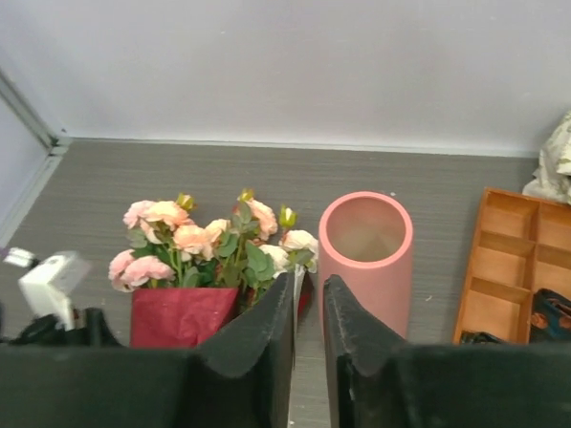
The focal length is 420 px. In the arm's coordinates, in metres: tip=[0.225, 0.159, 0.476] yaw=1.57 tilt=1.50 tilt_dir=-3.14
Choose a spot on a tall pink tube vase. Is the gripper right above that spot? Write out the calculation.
Tall pink tube vase: at (366, 225)
Spot straight below the gripper: below the image
Gap right in the image ≈ 0.034 m
Gap up in the image ≈ 0.191 m
Image right, in the arm's axes = (cos(yaw), sin(yaw)) = (cos(1.57), sin(1.57)) = (0.001, 1.000)
Image up, in the arm's axes = (-sin(yaw), cos(yaw)) = (-1.000, 0.001)
Move = gap right × image right + gap up × image up = 0.034 × (0.001, 1.000) + 0.191 × (-1.000, 0.001) = (-0.191, 0.034) m
New position = tip + move = (0.225, 0.159) + (-0.191, 0.034) = (0.034, 0.193) m
Distance to move = √((-0.191)² + 0.034²) = 0.194 m
Lined up (within 0.02 m)? 0.194 ≥ 0.02, so no
